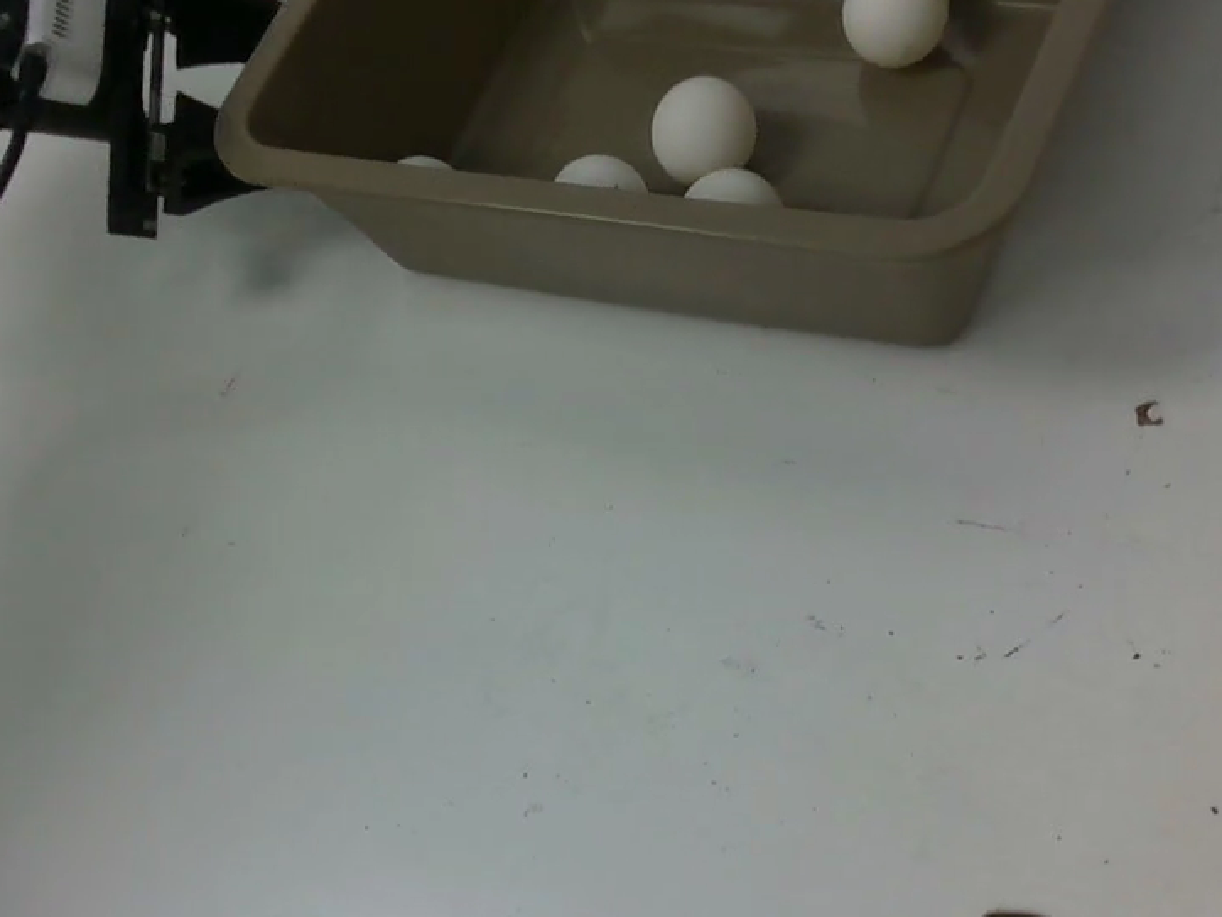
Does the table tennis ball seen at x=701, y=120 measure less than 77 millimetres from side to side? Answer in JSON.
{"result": true}
